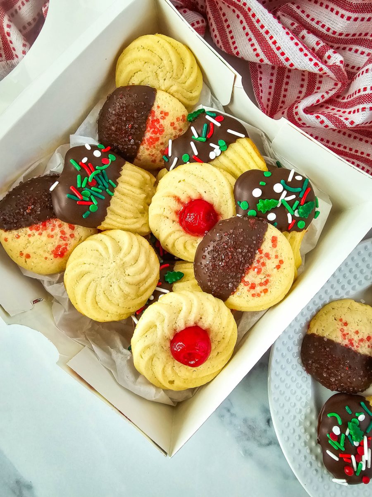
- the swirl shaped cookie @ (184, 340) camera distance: 34.1 cm.
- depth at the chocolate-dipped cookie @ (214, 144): 36.9 cm.
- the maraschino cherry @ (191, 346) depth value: 33.8 cm.
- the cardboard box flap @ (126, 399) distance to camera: 36.3 cm.
